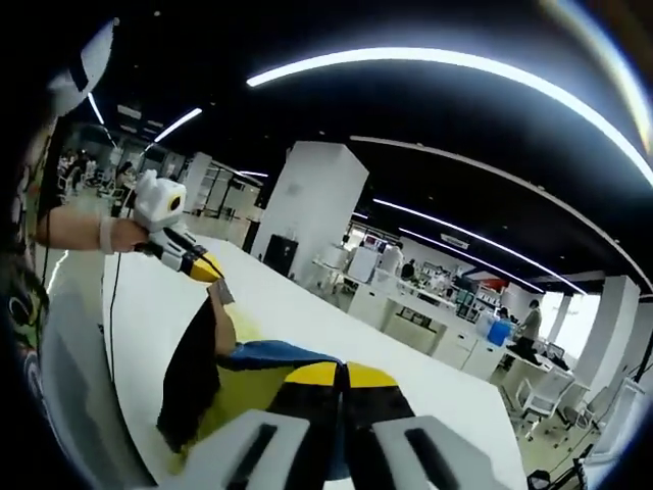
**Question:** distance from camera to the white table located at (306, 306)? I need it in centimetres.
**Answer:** 111

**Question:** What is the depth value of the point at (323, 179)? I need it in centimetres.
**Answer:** 292

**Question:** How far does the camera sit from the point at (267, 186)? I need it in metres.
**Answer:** 3.43

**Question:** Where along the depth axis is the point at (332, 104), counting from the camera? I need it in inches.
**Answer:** 86

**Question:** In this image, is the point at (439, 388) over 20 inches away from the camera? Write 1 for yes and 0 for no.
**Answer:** 1

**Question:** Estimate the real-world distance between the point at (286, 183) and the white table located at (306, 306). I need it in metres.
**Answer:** 2.61

